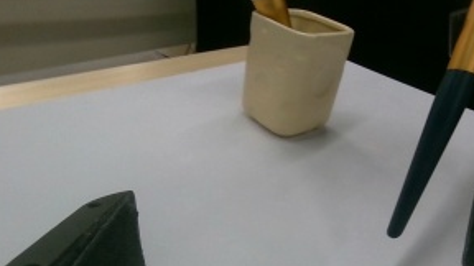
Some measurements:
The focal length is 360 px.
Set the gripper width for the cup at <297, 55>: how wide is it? Looks like 9.5 centimetres.
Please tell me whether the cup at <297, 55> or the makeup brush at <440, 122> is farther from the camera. The cup is the more distant one.
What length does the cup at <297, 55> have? It measures roughly 13.7 centimetres.
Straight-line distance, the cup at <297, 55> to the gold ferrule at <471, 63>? Estimated: 16.4 centimetres.
